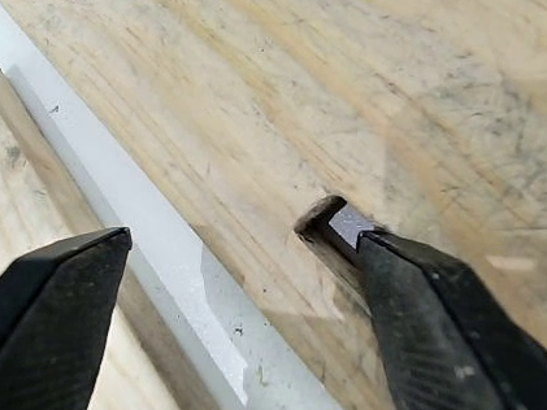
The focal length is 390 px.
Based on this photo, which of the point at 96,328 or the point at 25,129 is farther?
the point at 25,129

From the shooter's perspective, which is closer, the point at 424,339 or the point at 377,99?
the point at 424,339

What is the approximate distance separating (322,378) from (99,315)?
5.2cm

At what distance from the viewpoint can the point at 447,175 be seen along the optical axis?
9.3 cm

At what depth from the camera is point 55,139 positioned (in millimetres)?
160

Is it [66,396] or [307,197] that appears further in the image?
[307,197]

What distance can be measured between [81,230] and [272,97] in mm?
77

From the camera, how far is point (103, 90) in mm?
127

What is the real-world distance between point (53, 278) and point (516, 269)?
3.59 inches

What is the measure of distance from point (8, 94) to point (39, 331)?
144 millimetres

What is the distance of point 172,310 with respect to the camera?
12.5 cm

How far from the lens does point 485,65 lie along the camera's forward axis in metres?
0.099

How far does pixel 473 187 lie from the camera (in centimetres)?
9.1

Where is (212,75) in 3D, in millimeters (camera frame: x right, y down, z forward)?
(-18, -38, 116)

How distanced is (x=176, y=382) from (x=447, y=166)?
90 mm

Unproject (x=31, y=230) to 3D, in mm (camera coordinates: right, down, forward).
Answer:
(-81, 9, 128)

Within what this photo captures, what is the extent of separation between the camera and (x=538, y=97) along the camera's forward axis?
0.101m

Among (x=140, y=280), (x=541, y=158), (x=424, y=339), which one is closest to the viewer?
(x=424, y=339)

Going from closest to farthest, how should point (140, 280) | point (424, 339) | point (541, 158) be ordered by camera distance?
point (424, 339)
point (541, 158)
point (140, 280)

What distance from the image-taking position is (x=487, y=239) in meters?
0.088

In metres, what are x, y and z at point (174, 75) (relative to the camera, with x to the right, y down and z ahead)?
(-0.030, -0.039, 0.120)

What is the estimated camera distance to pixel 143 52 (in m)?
0.125

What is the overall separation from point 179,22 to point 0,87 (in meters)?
0.094
